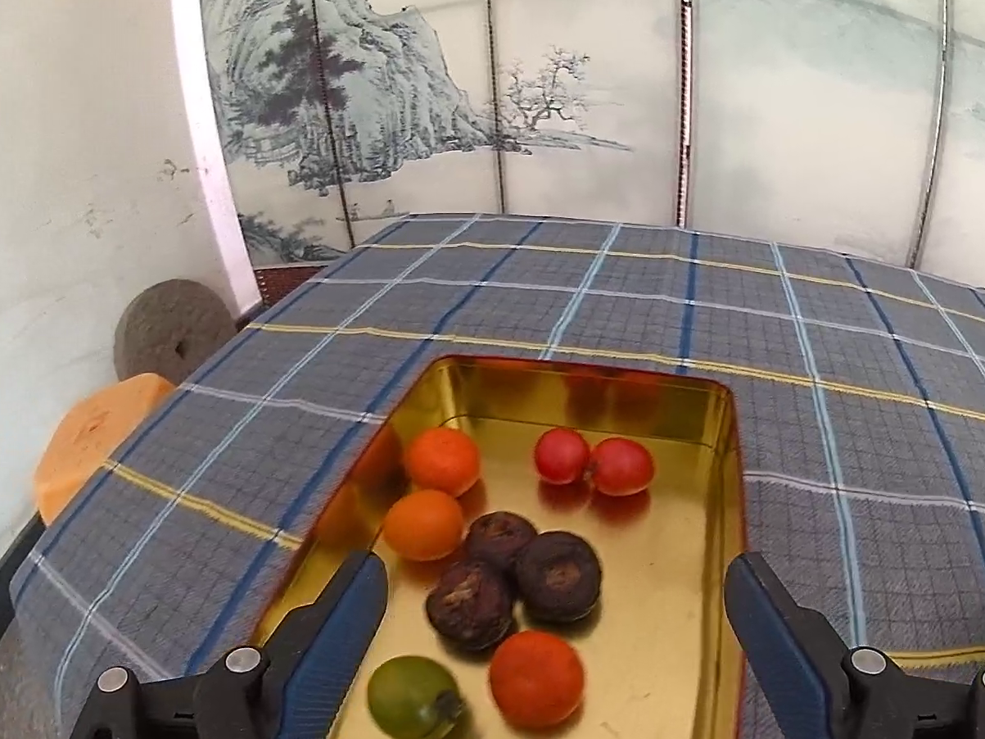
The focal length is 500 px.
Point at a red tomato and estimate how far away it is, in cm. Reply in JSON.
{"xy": [562, 453], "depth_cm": 26.4}
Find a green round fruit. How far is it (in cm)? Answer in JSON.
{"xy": [417, 704], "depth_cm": 15.5}
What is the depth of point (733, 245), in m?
0.58
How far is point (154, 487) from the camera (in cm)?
28.2
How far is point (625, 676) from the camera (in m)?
0.19
